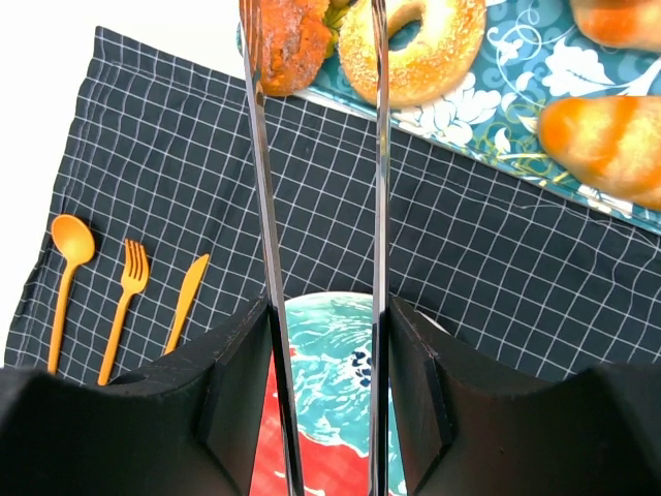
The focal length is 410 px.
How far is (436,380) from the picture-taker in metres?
0.076

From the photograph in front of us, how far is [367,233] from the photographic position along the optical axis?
0.303 m

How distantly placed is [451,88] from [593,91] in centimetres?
9.1

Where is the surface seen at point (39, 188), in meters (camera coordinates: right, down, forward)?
(-0.252, -0.051, 0.353)

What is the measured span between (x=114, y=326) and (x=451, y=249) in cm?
28.1

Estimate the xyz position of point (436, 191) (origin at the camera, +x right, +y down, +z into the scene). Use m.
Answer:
(0.078, -0.039, 0.290)

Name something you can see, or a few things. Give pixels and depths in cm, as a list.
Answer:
- seeded donut (415, 43): 25.1 cm

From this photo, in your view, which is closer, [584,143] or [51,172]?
[584,143]

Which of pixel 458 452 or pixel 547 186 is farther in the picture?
pixel 547 186

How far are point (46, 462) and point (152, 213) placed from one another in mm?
320

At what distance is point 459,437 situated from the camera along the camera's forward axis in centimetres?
6.2

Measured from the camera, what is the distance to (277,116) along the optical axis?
30.5 cm

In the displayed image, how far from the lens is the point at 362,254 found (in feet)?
0.996

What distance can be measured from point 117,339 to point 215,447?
312 millimetres

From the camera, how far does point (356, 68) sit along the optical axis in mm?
262

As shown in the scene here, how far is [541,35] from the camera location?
0.268m

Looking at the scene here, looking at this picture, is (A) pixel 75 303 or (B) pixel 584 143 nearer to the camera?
(B) pixel 584 143

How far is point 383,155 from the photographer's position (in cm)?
14.3
